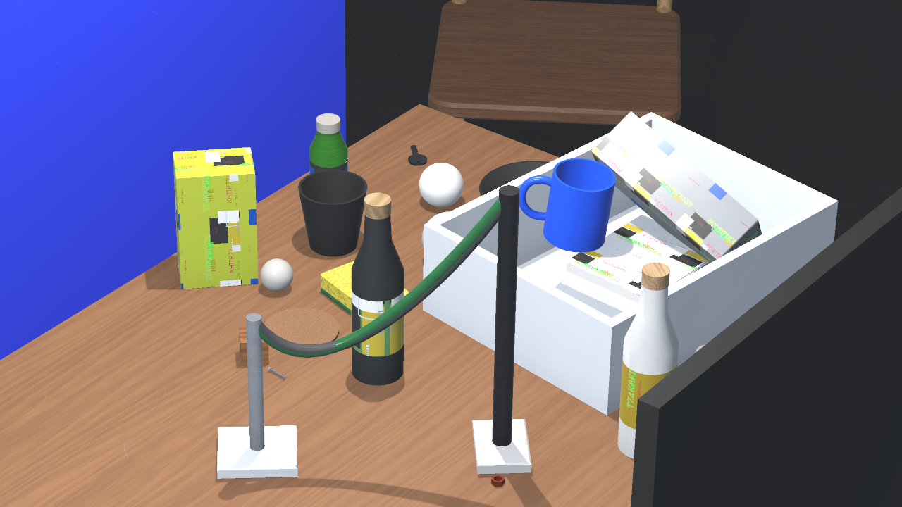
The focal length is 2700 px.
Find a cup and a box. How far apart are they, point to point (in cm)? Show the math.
Cup: at (332, 210), depth ≈ 328.8 cm
Box: at (215, 217), depth ≈ 322.1 cm
Offset across the image ≈ 13.7 cm
Depth offset = 328.8 − 322.1 = 6.7 cm
Straight-line distance = √(offset across the image² + depth offset²) = √(13.7² + 6.7²) = 15.3 cm
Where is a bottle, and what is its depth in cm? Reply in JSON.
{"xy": [377, 296], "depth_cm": 303.6}
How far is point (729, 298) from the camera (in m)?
3.145
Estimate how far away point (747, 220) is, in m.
3.178
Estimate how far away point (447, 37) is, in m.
4.888
